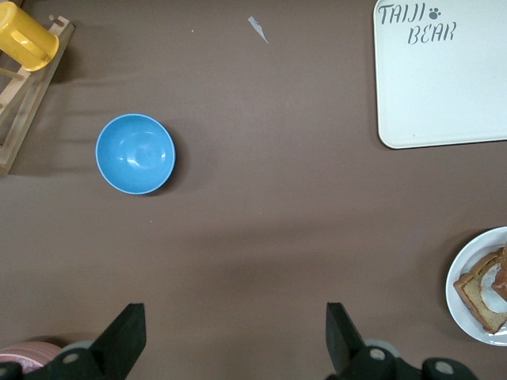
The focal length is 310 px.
If a hook dragged the plate at [492, 241] horizontally until it lined up with the picture's centre, would it move right or left?
Left
Looking at a transparency of this image from the side where it reads correctly, is the round blue bowl at [135, 150] to the right or left?
Left
